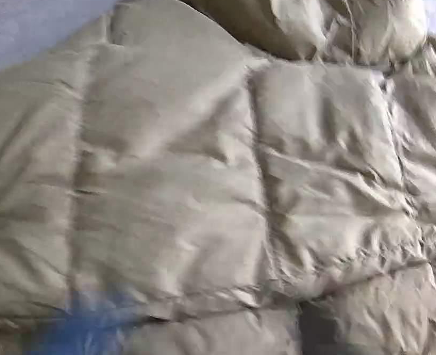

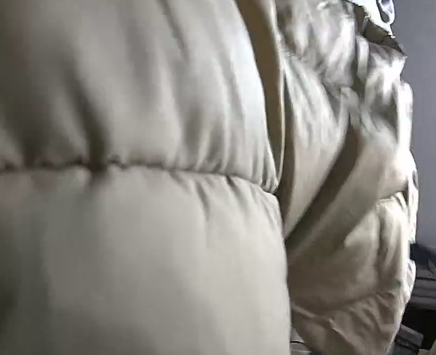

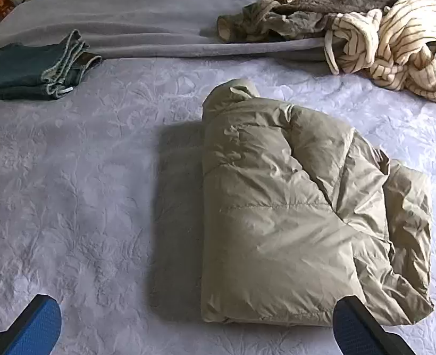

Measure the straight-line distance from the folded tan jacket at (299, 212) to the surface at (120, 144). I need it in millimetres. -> 346 mm
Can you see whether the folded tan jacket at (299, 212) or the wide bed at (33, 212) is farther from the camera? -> the wide bed
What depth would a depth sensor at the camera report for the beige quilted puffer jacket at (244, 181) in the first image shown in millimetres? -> 170 mm
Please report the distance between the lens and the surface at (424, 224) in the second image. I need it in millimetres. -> 1016 mm
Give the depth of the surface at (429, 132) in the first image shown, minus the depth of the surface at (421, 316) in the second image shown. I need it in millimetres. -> -796 mm
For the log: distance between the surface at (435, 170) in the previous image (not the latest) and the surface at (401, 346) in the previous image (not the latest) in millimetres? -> 671 mm
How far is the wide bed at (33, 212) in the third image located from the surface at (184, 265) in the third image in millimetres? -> 266 mm
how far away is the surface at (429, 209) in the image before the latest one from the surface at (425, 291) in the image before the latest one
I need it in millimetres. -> 299 mm
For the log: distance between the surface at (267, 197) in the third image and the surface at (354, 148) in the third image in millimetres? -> 139 mm
